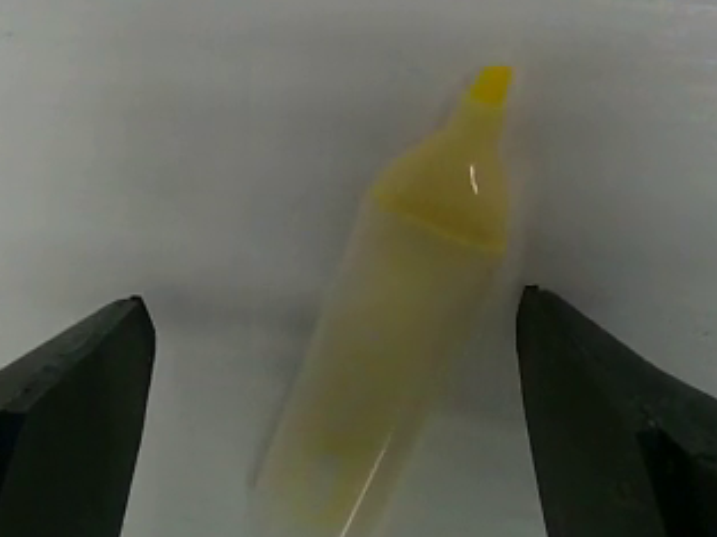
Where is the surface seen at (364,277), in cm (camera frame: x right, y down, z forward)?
(0.1, 0.1, 16.0)

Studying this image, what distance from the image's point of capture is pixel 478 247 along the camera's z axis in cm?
15.2

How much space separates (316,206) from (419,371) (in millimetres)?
35

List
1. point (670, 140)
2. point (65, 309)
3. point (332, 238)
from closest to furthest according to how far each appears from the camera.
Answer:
point (670, 140), point (332, 238), point (65, 309)

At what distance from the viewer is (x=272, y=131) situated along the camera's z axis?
0.16 m

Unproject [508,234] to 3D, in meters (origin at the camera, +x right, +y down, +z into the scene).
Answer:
(0.025, -0.006, 0.151)

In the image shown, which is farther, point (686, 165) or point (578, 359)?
point (686, 165)

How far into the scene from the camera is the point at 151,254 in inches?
6.73

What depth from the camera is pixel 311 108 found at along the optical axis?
15.3 centimetres

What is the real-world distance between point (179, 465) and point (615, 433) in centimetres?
11.3

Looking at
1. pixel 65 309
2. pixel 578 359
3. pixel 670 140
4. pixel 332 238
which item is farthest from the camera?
pixel 65 309

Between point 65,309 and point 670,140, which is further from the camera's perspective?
point 65,309

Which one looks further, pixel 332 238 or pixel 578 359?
pixel 332 238

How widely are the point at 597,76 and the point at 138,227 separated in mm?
87

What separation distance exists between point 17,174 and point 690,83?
12.3 centimetres

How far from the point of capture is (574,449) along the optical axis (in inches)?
4.52

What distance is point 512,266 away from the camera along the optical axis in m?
0.15

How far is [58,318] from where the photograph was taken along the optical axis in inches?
7.15

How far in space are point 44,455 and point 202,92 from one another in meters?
0.07

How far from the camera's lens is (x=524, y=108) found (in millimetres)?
143

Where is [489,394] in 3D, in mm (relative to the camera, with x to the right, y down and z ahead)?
(23, 22, 162)

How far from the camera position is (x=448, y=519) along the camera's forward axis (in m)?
0.17
